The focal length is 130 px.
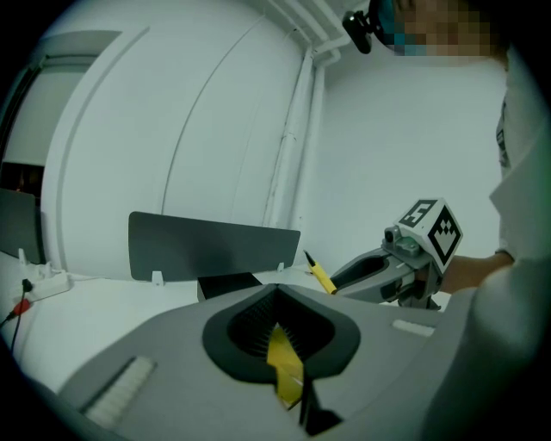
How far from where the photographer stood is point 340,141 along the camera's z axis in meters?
0.914

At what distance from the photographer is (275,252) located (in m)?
0.686

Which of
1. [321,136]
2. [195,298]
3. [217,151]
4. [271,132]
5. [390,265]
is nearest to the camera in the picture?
[390,265]

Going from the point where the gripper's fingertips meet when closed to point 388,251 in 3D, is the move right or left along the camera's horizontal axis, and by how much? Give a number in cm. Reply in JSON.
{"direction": "right", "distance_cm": 16.1}

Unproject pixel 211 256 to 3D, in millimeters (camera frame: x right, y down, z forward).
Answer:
(-249, 138, 460)

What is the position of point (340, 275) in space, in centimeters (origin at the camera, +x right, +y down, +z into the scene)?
(9.7, 8.3, 17.7)

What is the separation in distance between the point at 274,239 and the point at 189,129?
2.082 feet

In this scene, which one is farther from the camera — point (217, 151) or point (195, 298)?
point (217, 151)

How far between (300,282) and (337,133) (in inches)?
47.02

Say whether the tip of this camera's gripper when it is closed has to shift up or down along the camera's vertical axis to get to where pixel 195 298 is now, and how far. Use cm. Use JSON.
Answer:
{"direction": "down", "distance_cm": 20.7}

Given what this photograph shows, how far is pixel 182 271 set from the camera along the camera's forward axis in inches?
15.55

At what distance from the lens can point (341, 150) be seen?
2.969 ft

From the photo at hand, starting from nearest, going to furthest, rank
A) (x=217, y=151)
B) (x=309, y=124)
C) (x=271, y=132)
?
(x=217, y=151) → (x=271, y=132) → (x=309, y=124)

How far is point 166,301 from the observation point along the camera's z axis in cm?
28.9

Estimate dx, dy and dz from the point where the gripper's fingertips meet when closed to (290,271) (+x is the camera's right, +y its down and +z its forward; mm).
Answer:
(80, 263, 655)

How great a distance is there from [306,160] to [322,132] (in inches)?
20.53

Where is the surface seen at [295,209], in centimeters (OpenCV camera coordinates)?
(12.7, -6.9, 83.7)

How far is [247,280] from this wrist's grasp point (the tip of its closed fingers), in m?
0.372

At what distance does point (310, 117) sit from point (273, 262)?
1087 mm

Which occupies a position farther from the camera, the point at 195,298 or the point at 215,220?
the point at 215,220

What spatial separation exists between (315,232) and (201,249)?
2.637ft

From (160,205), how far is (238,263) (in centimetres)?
40.2

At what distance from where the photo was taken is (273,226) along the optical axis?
687 millimetres

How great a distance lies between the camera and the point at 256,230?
572 mm

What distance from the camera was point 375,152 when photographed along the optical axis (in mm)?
722

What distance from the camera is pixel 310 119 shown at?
84.7 centimetres

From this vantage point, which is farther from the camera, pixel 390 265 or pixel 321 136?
pixel 321 136
